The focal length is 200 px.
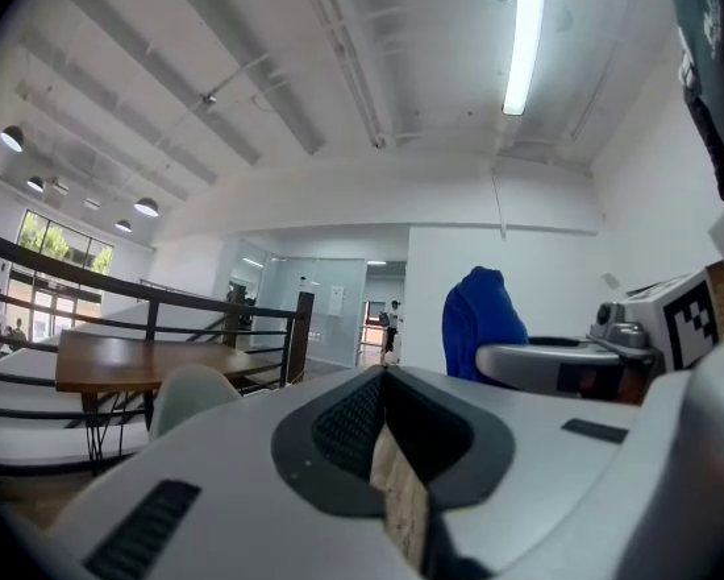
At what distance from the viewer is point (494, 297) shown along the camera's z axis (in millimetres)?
131

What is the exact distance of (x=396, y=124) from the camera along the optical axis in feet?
6.46

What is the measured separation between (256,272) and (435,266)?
13.575 feet

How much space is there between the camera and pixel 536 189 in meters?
1.67

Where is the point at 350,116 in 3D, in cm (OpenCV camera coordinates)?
(-19.5, -228.3, 207.7)

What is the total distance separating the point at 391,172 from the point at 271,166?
88.82 inches

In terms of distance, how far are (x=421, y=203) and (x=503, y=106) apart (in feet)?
4.19

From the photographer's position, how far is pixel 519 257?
1.70 meters

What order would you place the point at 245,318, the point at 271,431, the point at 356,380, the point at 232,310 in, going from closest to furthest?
the point at 271,431 < the point at 356,380 < the point at 232,310 < the point at 245,318

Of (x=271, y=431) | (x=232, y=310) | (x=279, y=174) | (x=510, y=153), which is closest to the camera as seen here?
(x=271, y=431)

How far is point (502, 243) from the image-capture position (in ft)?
5.82

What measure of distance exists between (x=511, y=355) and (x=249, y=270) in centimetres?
501.7

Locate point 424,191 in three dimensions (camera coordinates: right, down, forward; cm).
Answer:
(71.6, -113.5, 205.5)

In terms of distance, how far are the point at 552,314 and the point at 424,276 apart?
56.48 inches

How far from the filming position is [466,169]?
1.97 metres

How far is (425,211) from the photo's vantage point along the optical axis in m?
2.00

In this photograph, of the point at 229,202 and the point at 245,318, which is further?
the point at 245,318

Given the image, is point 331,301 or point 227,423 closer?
point 227,423

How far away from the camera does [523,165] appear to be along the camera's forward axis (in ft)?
5.76

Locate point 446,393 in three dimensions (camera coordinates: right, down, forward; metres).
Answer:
(0.035, 0.045, 0.076)

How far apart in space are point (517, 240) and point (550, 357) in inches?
91.38

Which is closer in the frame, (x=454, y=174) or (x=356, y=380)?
(x=356, y=380)

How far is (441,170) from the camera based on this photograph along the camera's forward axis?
2.05 meters
